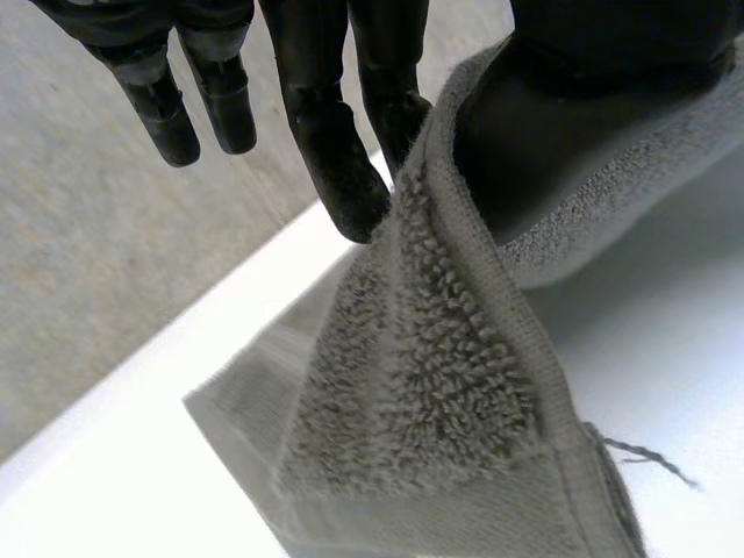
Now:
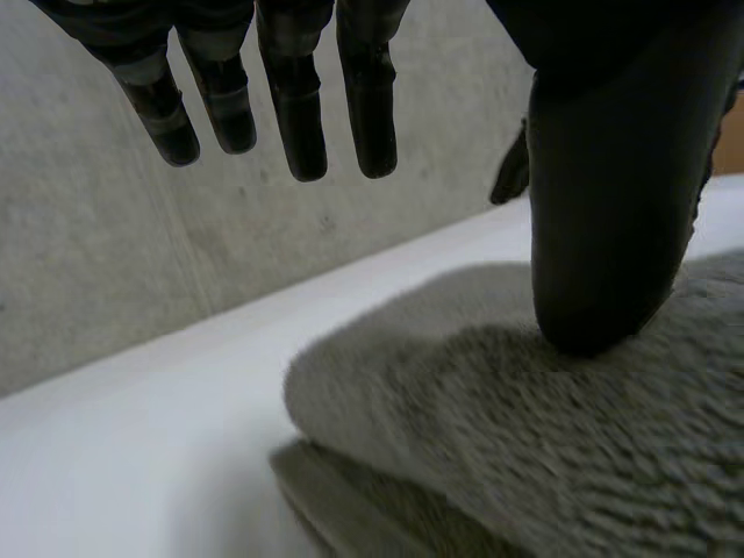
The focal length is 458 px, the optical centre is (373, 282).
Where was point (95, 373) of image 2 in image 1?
[225, 290]
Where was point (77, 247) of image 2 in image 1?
[167, 196]
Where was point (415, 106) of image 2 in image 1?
out of view
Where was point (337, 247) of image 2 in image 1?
[364, 137]
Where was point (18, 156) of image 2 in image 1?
[95, 131]
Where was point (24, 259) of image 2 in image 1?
[133, 218]
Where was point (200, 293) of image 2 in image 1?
[271, 208]
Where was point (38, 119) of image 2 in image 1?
[97, 93]
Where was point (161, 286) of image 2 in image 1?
[240, 211]
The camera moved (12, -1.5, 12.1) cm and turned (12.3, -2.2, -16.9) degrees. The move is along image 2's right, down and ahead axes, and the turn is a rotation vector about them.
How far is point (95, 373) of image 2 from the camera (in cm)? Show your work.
Same point in image 1: (225, 290)
Lens distortion: small
Corrected for the turn = (225, 290) rotated by (-12.3, 2.2, 16.9) degrees = (231, 346)
Shift in x = 231 - 95 = 136 px
Pixels from centre = 231 - 373 = -142 px
Depth = (focal length * move right - pixels from centre * move ahead) / shift = (458 * 12 - (-142) * 12.1) / 136 = (5496 - (-1718.2)) / 136 = 7214.2 / 136 = 53.0 cm
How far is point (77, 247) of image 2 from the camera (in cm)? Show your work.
Same point in image 1: (167, 196)
Lens distortion: small
Corrected for the turn = (167, 196) rotated by (-12.3, 2.2, 16.9) degrees = (211, 244)
Shift in x = 211 - 77 = 134 px
Pixels from centre = 211 - 373 = -162 px
Depth = (focal length * move right - pixels from centre * move ahead) / shift = (458 * 12 - (-162) * 12.1) / 134 = (5496 - (-1960.2)) / 134 = 7456.2 / 134 = 55.6 cm
